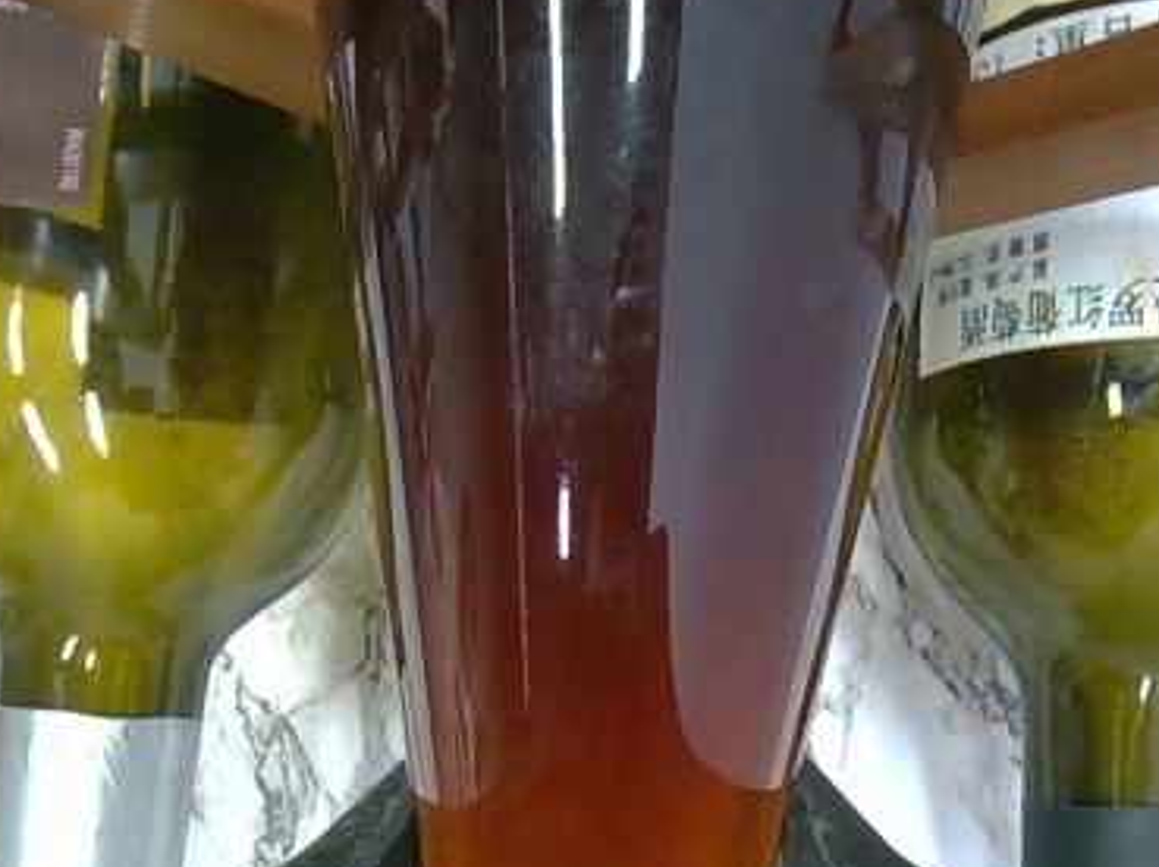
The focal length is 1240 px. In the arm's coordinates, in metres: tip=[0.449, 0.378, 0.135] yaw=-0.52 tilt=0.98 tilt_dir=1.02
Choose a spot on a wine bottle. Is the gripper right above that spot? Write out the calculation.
Wine bottle: at (645, 89)
Where the gripper would land: (617, 779)
Gap right in the image: about 0.004 m
Gap up in the image: about 0.052 m
Image right, in the arm's axes = (cos(yaw), sin(yaw)) = (cos(-0.52), sin(-0.52)) = (0.868, -0.497)
Image up, in the arm's axes = (-sin(yaw), cos(yaw)) = (0.497, 0.868)
Move = gap right * image right + gap up * image up = 0.004 * (0.868, -0.497) + 0.052 * (0.497, 0.868) = (0.029, 0.043) m
New position = tip + move = (0.449, 0.378) + (0.029, 0.043) = (0.478, 0.421) m
Length of the move = sqrt(0.029^2 + 0.043^2) = 0.052 m
Lined up (within 0.02 m)? 0.052 >= 0.02, so no
